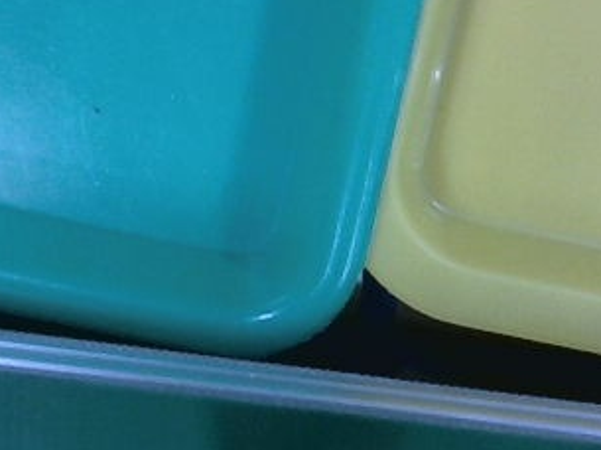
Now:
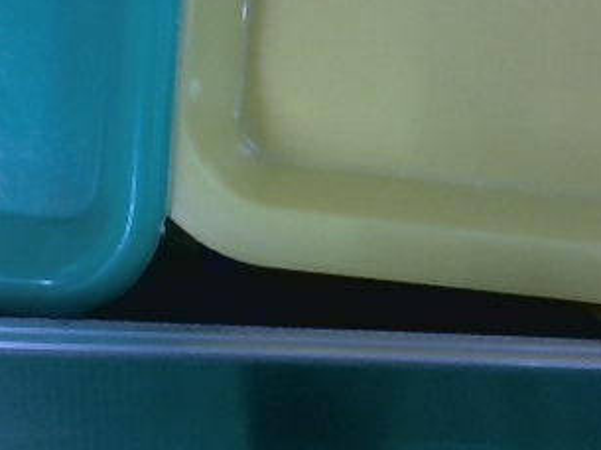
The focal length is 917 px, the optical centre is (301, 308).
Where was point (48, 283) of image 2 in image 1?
[238, 320]
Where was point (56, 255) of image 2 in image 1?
[240, 292]
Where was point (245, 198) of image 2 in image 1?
[441, 254]
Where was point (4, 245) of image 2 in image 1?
[184, 276]
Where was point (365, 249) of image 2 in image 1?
[552, 317]
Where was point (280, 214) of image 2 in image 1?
[475, 274]
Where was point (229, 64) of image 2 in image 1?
[422, 118]
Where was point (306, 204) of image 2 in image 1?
[496, 266]
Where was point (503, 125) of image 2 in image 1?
out of view
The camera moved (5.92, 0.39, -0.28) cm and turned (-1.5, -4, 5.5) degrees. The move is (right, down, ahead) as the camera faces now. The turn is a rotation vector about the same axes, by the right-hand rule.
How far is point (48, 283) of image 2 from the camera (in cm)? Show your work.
Same point in image 1: (238, 320)
Lens distortion: small
With the camera's turn undone = (238, 320) rotated by (1.5, 4, -5.5) degrees = (302, 299)
Parallax in x = 302 − 48 = 254 px
Pixels from centre = 302 − 301 = 1 px
Depth = (focal length × move right − pixels from centre × move ahead) / parallax = (917 × 5.92 − 1 × (-0.28)) / 254 = (5428.64 − (-0.28)) / 254 = 5428.92 / 254 = 21.4 cm
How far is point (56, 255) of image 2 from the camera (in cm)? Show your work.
Same point in image 1: (240, 292)
Lens distortion: small
With the camera's turn undone = (240, 292) rotated by (1.5, 4, -5.5) degrees = (302, 271)
Parallax in x = 302 − 56 = 246 px
Pixels from centre = 302 − 301 = 1 px
Depth = (focal length × move right − pixels from centre × move ahead) / parallax = (917 × 5.92 − 1 × (-0.28)) / 246 = (5428.64 − (-0.28)) / 246 = 5428.92 / 246 = 22.1 cm
